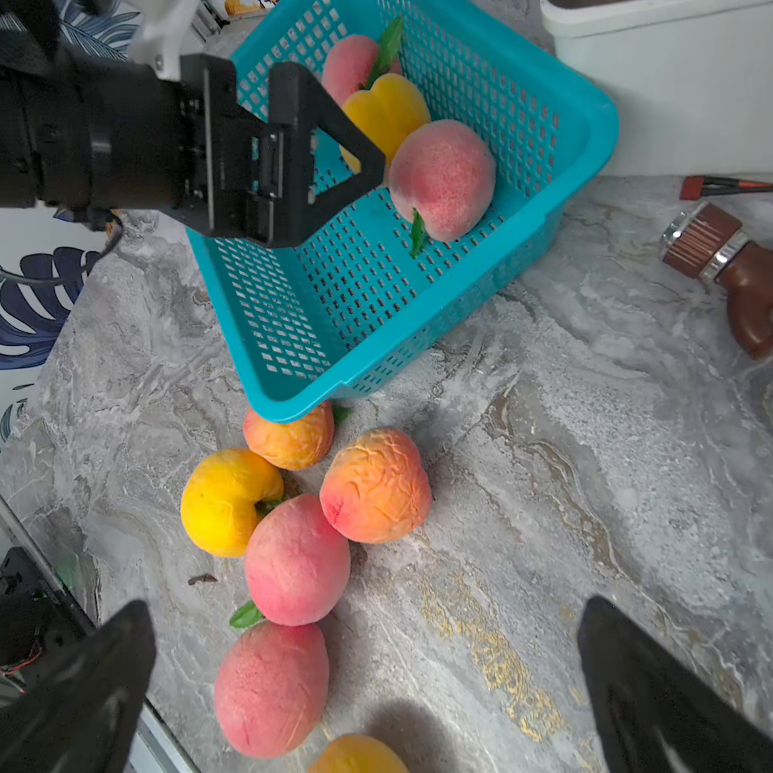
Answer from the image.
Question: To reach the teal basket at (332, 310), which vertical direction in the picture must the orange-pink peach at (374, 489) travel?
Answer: up

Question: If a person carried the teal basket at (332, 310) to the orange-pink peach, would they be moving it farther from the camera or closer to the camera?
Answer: closer

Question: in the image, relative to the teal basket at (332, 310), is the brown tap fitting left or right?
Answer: right

